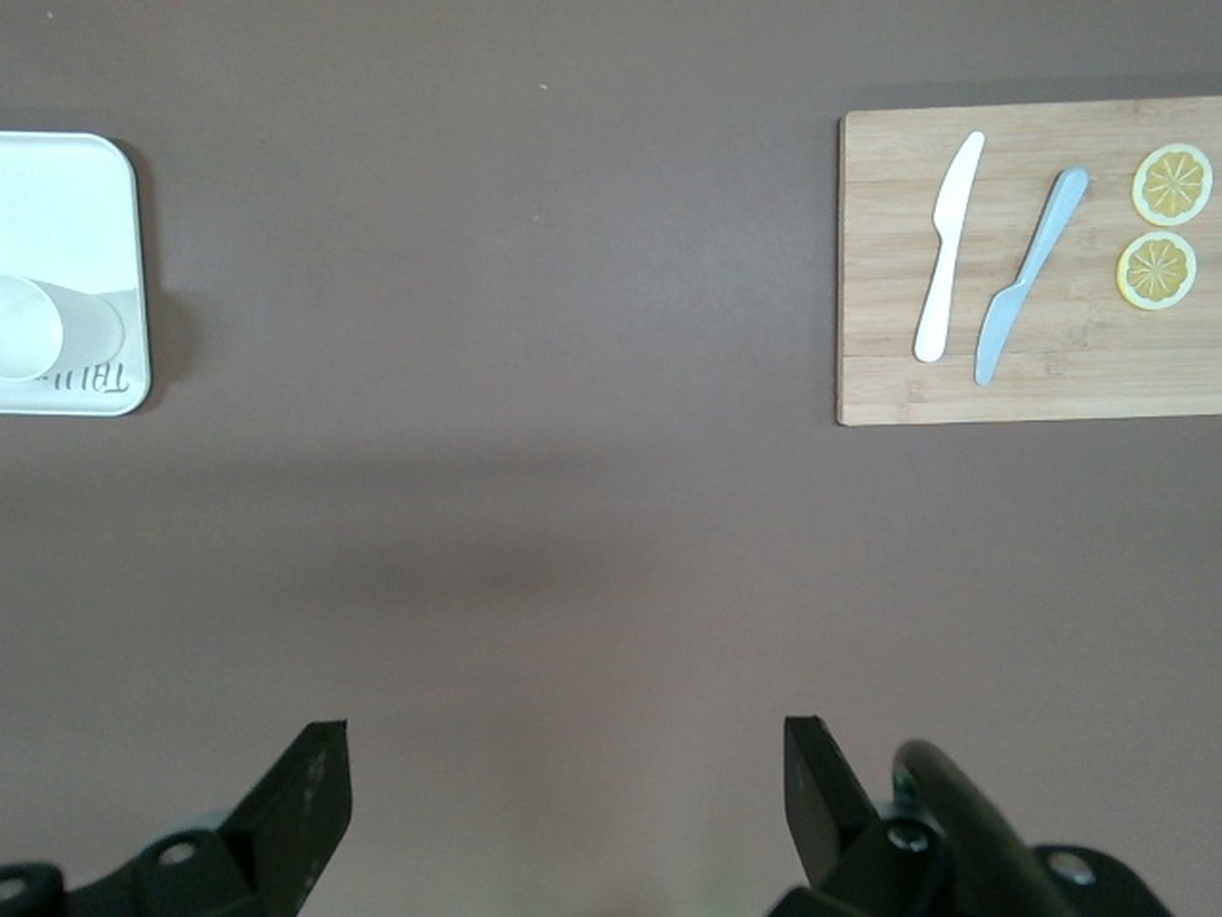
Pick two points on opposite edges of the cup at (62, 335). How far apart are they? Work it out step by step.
Physical size ≈ 6.2 cm
Opposite edges: (62, 287), (62, 369)
Size in the image = 369 - 287 = 82 px
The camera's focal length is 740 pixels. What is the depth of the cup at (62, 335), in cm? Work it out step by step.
Depth = focal length × physical size / size in the image = 740 × 6.2 / 82 = 56.0 cm
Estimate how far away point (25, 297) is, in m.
0.55
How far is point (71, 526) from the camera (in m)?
0.63
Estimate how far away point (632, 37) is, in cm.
56.2
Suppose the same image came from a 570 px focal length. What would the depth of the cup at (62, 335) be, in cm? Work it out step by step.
Depth = focal length × physical size / size in the image = 570 × 6.2 / 82 = 43.1 cm
